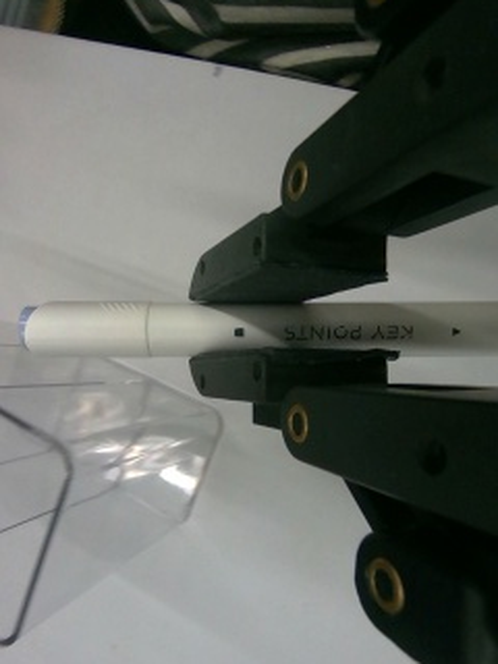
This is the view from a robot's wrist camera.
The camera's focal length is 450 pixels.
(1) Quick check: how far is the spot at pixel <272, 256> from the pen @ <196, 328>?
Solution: ~0.035 meters
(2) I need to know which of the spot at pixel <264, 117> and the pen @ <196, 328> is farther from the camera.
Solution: The spot at pixel <264, 117>, I'd say.
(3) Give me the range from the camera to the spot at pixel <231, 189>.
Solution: 0.213 meters or so.
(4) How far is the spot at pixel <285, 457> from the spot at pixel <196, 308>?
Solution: About 0.108 meters, straight-line.
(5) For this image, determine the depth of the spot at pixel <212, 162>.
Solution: That's 0.217 meters.
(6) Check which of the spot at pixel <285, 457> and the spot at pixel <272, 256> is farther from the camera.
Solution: the spot at pixel <285, 457>
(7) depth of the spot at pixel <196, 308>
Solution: Its depth is about 0.112 meters.
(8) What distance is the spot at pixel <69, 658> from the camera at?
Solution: That's 0.231 meters.
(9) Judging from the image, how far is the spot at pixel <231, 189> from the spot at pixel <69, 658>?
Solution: I'd say 0.261 meters.
